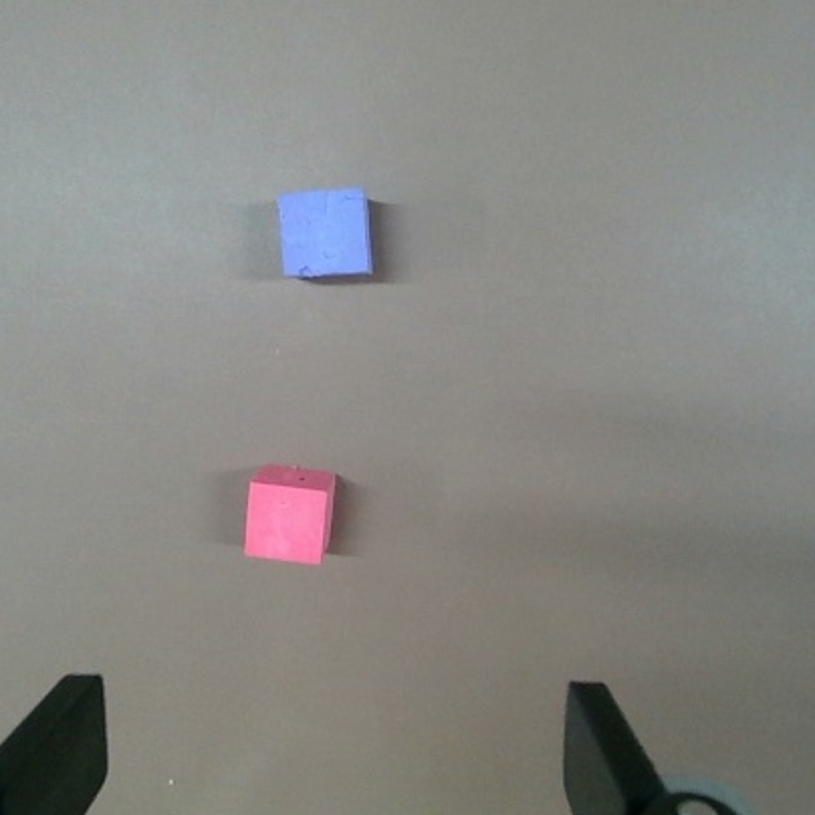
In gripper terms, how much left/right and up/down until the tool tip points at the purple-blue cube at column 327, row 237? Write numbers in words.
Left three centimetres, then up seventeen centimetres.

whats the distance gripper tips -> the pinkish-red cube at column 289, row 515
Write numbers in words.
Forty-four centimetres.

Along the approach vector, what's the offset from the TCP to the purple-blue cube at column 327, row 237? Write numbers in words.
Forty-one centimetres.

